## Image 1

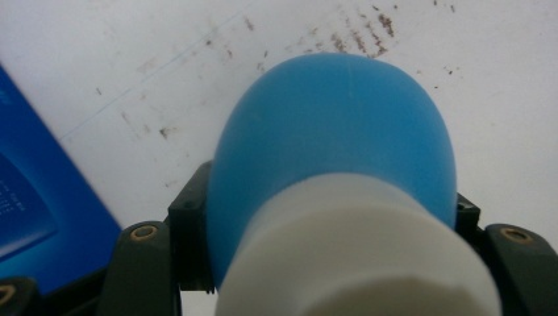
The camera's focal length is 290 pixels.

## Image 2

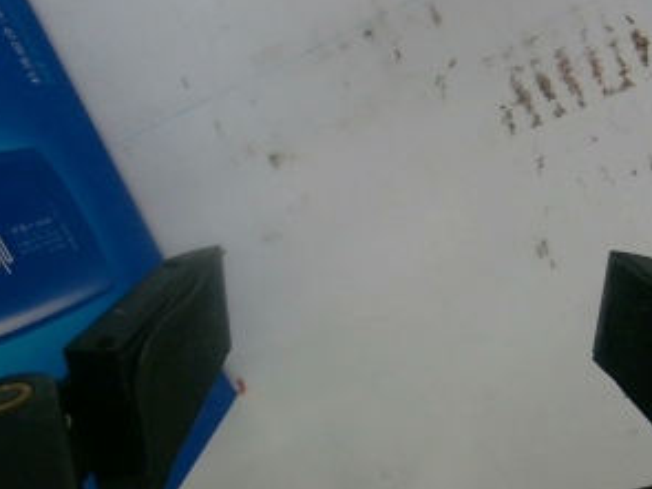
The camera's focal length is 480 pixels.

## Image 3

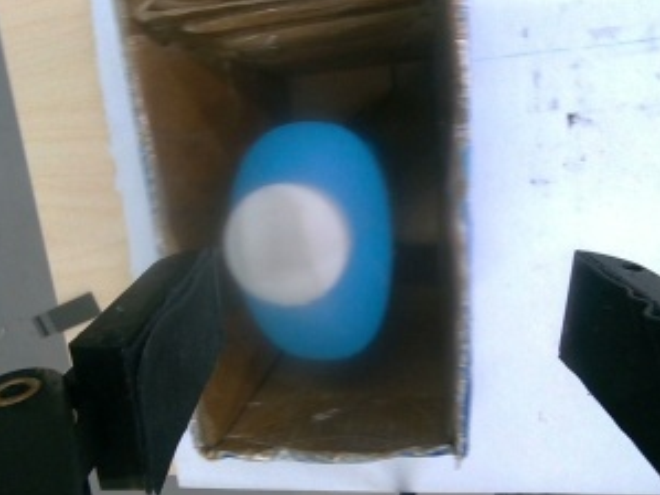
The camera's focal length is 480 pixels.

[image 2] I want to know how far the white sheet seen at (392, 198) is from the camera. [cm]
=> approximately 24.4 centimetres
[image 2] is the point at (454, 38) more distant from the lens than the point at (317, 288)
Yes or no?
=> no
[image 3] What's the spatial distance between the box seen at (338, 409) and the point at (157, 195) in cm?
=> approximately 11.4 centimetres
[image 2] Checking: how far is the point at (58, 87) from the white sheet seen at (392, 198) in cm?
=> approximately 17.0 centimetres
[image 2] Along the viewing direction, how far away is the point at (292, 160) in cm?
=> approximately 24.6 centimetres
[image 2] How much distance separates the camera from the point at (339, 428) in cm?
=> approximately 28.5 centimetres
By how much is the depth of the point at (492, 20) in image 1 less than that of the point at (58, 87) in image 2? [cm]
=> 4.7 centimetres
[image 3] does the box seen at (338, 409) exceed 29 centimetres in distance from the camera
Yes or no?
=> no
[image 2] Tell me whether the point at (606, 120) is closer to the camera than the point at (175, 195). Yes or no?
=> yes
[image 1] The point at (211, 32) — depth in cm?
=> approximately 20.4 centimetres
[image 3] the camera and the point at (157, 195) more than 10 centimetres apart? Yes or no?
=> yes
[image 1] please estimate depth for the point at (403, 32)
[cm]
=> approximately 19.7 centimetres
